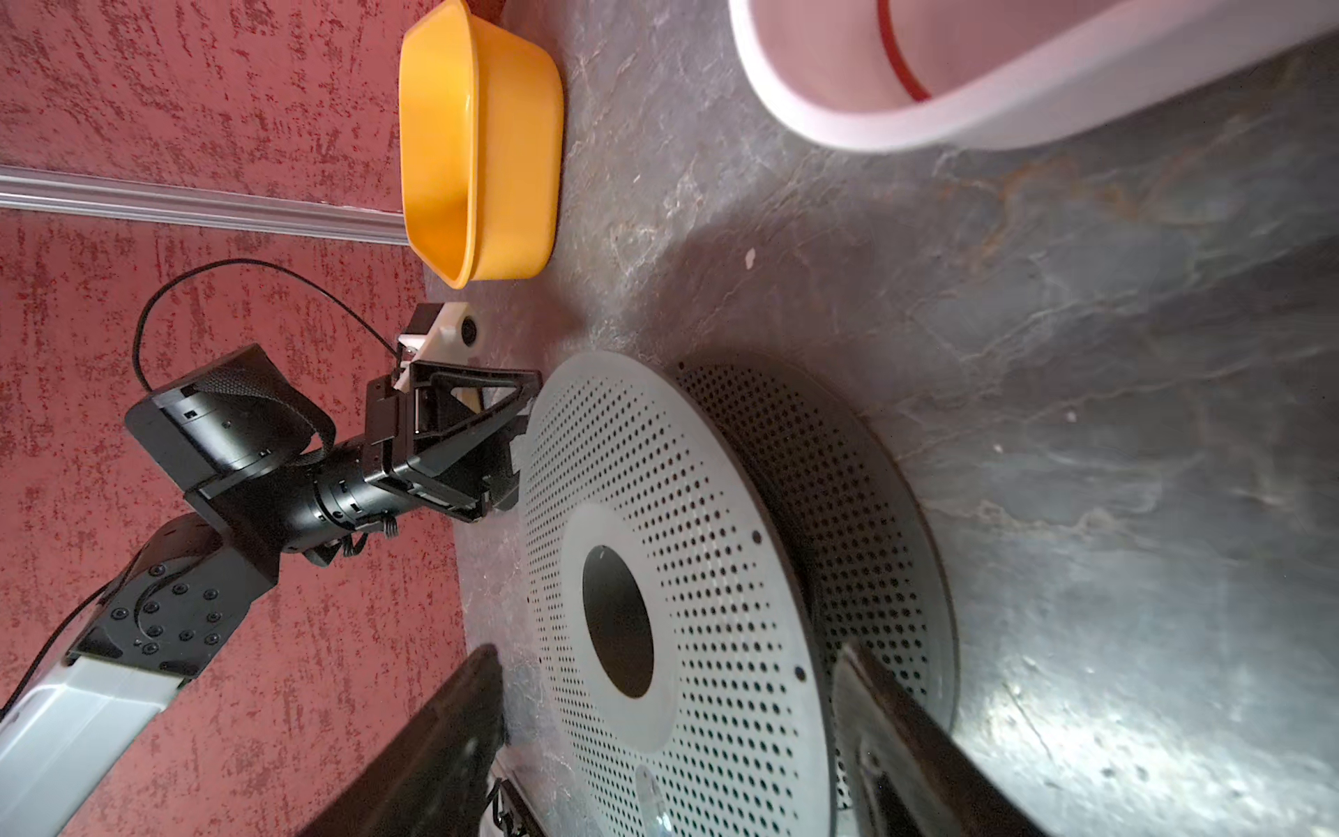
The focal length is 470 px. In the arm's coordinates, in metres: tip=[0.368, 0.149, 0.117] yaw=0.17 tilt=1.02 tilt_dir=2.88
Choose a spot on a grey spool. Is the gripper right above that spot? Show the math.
Grey spool: at (820, 469)
Going straight down, the gripper lands at: (775, 620)
Offset right in the image ≈ -0.035 m (as if seen from straight overhead; perspective puts the point's pixel right of the landing spot)
Offset up in the image ≈ 0.020 m
Image right, in the arm's axes = (cos(yaw), sin(yaw)) = (cos(0.17), sin(0.17)) = (0.986, 0.169)
Image up, in the arm's axes = (-sin(yaw), cos(yaw)) = (-0.169, 0.986)
Move = offset right × image right + offset up × image up = -0.035 × (0.986, 0.169) + 0.020 × (-0.169, 0.986) = (-0.038, 0.014) m
New position = tip + move = (0.368, 0.149) + (-0.038, 0.014) = (0.330, 0.163) m
Length of the move = √((-0.038)² + 0.014²) = 0.040 m
Lined up (within 0.02 m)? 0.040 ≥ 0.02, so no
